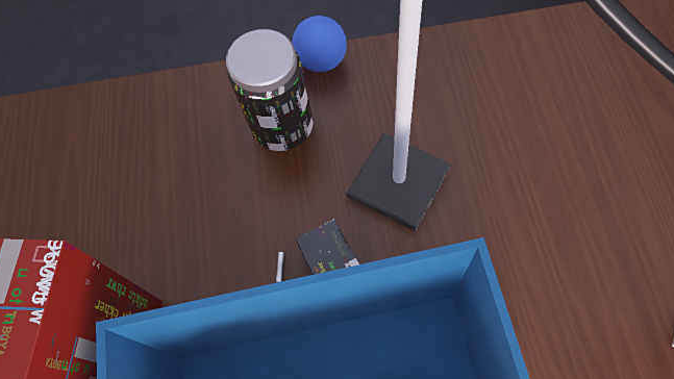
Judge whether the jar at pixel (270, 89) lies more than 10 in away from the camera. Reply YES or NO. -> YES
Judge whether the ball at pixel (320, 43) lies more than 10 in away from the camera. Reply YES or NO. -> YES
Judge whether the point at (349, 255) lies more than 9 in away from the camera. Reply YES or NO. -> YES
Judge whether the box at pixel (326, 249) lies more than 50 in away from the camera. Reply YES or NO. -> NO
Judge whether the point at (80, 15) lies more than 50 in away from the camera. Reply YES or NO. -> YES
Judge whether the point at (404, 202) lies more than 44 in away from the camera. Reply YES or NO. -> NO
